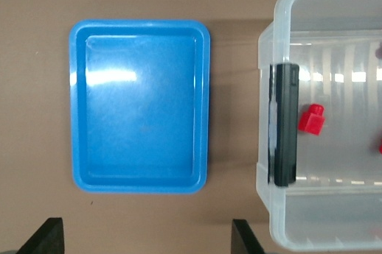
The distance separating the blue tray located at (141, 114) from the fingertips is 42.2 cm.
